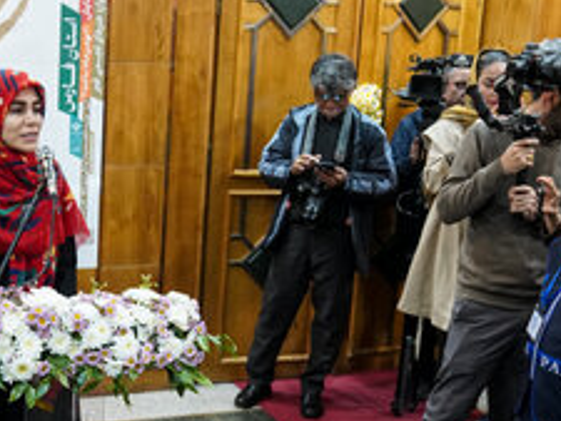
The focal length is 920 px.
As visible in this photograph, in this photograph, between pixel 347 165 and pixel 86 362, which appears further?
pixel 347 165

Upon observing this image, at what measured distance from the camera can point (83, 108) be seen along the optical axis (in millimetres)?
4396

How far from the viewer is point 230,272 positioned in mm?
4908

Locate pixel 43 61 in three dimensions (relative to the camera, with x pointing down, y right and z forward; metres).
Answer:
(-0.71, -1.13, 4.27)

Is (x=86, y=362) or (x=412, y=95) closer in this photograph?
(x=86, y=362)

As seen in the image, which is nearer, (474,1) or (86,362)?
(86,362)

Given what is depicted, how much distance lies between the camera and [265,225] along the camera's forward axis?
4.94 metres

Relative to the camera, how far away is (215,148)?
4754mm

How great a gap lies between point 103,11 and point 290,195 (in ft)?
4.17

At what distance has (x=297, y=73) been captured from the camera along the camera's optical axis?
4.89 meters

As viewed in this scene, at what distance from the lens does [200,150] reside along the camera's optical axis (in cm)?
470

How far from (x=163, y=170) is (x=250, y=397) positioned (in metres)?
1.23

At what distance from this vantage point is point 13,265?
260 centimetres

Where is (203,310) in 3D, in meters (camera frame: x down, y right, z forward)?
(0.53, -0.42, 4.87)

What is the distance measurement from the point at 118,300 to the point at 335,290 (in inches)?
98.4

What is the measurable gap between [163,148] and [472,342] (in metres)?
1.92

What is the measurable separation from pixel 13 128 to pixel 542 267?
1898mm

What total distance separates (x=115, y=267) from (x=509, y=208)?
2068 millimetres

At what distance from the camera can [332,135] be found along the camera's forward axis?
456 cm

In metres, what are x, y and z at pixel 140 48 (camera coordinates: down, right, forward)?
(-0.80, -0.69, 4.48)

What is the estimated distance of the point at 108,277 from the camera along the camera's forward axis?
4.61 m
